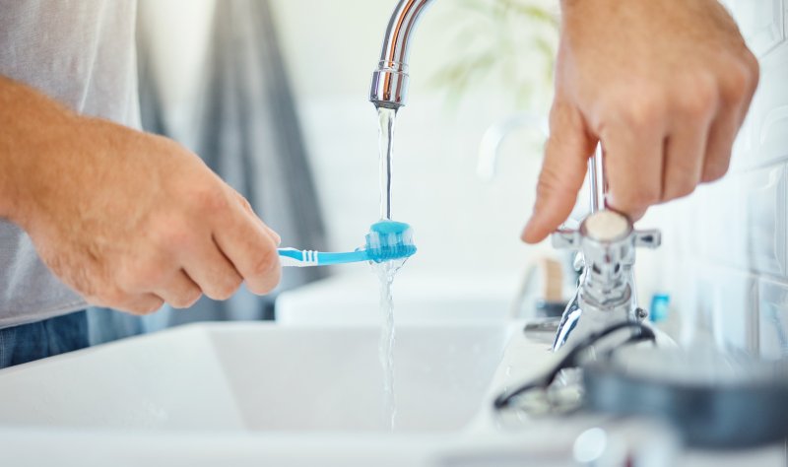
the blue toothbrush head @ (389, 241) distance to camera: 690 mm.
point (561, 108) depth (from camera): 620 mm.
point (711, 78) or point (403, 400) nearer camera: Point (711, 78).
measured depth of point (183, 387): 758 mm.
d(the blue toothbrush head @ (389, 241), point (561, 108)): 139 mm.
